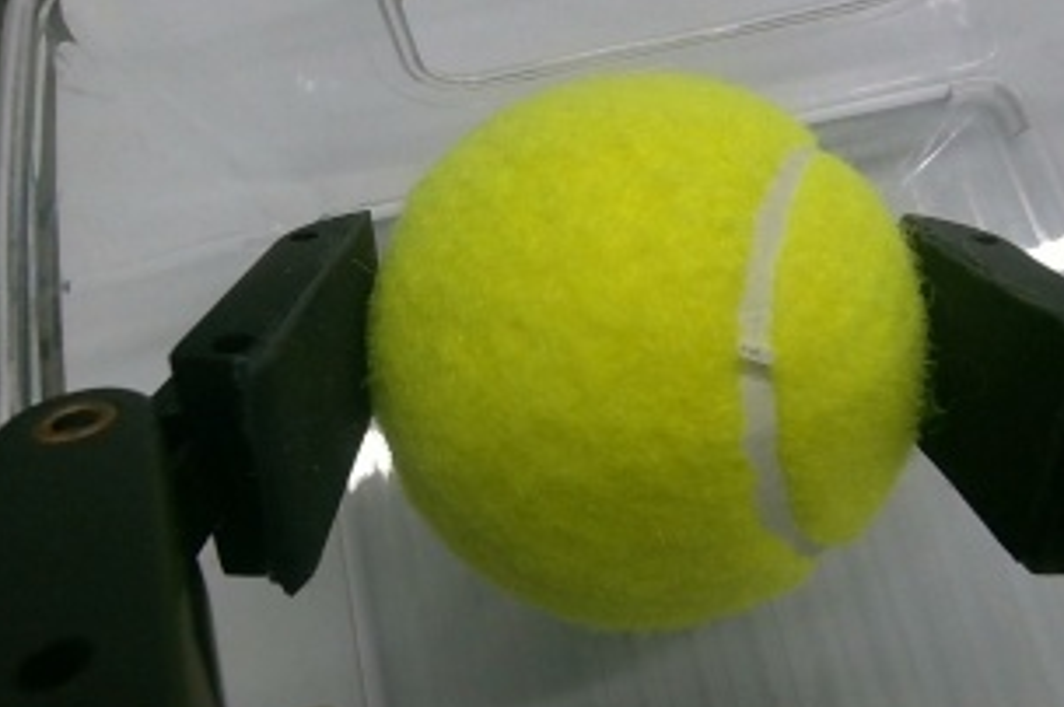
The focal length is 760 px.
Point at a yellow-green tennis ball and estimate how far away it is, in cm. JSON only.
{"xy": [649, 327], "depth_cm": 7.7}
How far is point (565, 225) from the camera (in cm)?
8.0
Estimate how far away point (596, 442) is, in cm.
7.8
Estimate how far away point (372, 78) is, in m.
0.160
